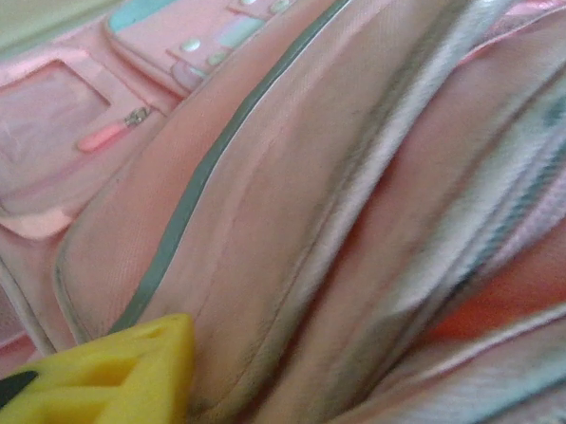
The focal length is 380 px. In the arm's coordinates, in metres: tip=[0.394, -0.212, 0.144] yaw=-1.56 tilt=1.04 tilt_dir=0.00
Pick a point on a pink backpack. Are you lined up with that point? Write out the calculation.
Pink backpack: at (351, 196)
Where the gripper would land if it went straight down: (266, 335)
Gap right in the picture ≈ 0.017 m
Gap up in the picture ≈ 0.020 m
Picture right, in the arm's axes = (cos(yaw), sin(yaw)) = (cos(-1.56), sin(-1.56)) = (0.011, -1.000)
Picture up, in the arm's axes = (-sin(yaw), cos(yaw)) = (1.000, 0.011)
Move = gap right × picture right + gap up × picture up = 0.017 × (0.011, -1.000) + 0.020 × (1.000, 0.011) = (0.020, -0.017) m
New position = tip + move = (0.394, -0.212) + (0.020, -0.017) = (0.414, -0.229) m
Distance to move = √(0.020² + (-0.017)²) = 0.026 m
Lined up (within 0.02 m)? 0.026 ≥ 0.02, so no
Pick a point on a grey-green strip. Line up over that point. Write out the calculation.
Grey-green strip: at (151, 281)
Where the gripper would land if it went straight down: (266, 335)
Gap right in the picture ≈ -0.033 m
Gap up in the picture ≈ 0.016 m
Picture right, in the arm's axes = (cos(yaw), sin(yaw)) = (cos(-1.56), sin(-1.56)) = (0.011, -1.000)
Picture up, in the arm's axes = (-sin(yaw), cos(yaw)) = (1.000, 0.011)
Move = gap right × picture right + gap up × picture up = -0.033 × (0.011, -1.000) + 0.016 × (1.000, 0.011) = (0.016, 0.033) m
New position = tip + move = (0.394, -0.212) + (0.016, 0.033) = (0.410, -0.179) m
Distance to move = √(0.016² + 0.033²) = 0.037 m
Lined up to begin with (within 0.02 m)? 0.037 ≥ 0.02, so no
